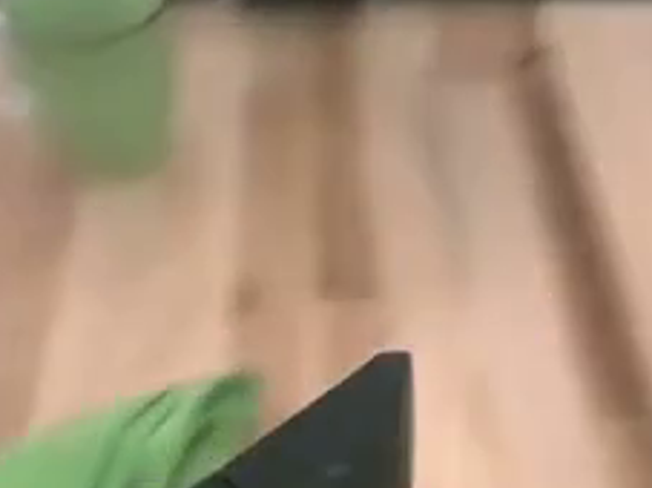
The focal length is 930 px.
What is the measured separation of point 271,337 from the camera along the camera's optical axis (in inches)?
19.39

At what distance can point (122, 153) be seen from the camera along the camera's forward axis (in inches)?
22.30

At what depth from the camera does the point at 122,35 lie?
516 millimetres

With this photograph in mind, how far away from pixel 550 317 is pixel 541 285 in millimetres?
22

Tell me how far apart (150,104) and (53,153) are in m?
0.077

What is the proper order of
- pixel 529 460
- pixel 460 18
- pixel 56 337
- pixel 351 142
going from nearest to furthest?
pixel 529 460, pixel 56 337, pixel 351 142, pixel 460 18

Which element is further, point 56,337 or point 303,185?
point 303,185

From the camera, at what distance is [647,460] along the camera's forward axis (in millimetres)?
432

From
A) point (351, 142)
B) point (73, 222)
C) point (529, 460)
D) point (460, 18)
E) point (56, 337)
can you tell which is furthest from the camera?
point (460, 18)

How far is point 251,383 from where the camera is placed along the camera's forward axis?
0.445 m

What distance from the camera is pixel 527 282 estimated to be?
0.510 meters

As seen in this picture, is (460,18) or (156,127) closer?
(156,127)

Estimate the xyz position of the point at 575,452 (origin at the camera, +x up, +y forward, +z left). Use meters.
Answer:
(-0.100, 0.437, -0.120)

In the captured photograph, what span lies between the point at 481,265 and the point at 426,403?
0.316ft

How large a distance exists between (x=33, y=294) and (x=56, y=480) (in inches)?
5.33

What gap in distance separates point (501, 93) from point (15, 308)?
0.327m

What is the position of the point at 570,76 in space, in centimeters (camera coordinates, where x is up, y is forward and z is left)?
(10.5, 56.5, -15.3)

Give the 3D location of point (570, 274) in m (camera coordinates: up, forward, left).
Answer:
(-0.017, 0.514, -0.138)

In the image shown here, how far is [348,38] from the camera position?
0.671m

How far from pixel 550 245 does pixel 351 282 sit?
0.117 meters

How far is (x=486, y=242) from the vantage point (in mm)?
531

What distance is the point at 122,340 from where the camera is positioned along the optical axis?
495 millimetres

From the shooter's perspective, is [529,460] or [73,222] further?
[73,222]
